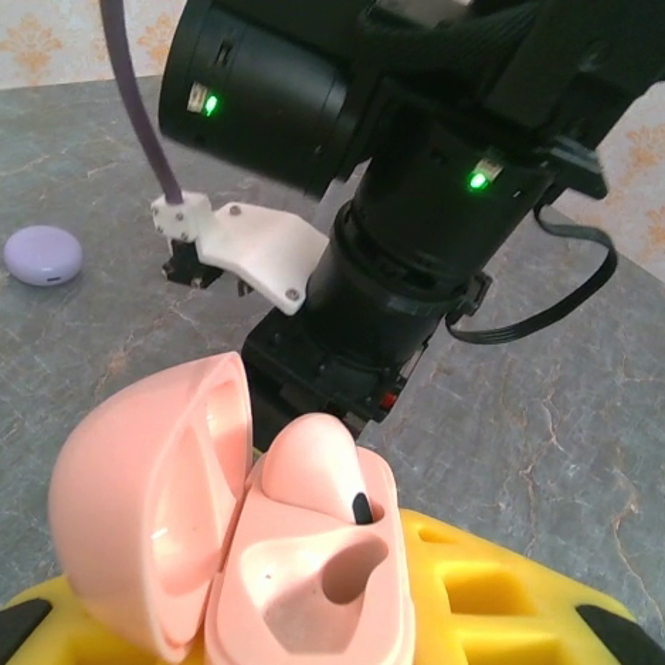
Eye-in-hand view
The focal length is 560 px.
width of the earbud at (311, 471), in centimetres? 1.2cm
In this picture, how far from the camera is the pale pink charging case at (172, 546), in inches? 2.2in
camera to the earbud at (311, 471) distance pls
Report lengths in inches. 2.7in
